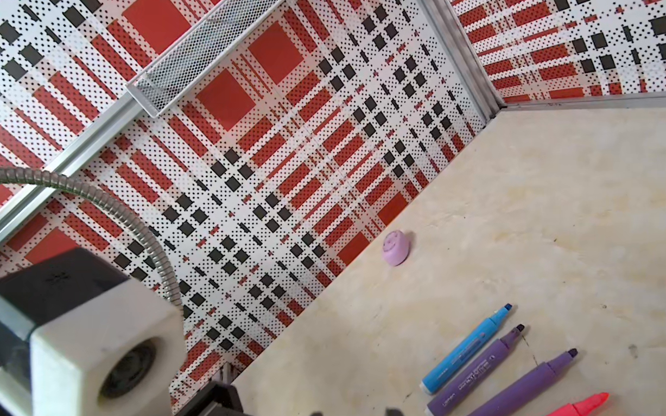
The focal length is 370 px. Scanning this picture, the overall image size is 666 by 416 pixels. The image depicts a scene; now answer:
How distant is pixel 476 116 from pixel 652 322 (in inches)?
22.68

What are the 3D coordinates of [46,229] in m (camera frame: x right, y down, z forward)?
(-0.446, 0.033, 0.600)

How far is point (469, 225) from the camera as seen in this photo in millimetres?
513

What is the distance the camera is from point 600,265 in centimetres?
33.7

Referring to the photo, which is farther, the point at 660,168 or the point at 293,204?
the point at 293,204

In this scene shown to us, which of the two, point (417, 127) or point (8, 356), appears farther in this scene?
point (417, 127)

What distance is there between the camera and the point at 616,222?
35.7cm

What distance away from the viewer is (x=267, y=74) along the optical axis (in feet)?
2.120

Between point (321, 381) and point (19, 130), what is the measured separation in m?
0.554

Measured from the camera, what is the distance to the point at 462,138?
2.563ft

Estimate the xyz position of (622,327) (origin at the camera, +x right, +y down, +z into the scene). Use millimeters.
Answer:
(242, 93, 284)

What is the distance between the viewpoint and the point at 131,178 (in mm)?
618

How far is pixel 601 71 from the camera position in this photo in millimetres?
532

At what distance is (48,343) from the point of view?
91mm

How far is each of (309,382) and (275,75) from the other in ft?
1.543

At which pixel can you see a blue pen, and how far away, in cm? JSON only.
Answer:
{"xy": [470, 349], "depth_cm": 35.9}

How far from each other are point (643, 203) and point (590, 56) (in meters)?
0.283
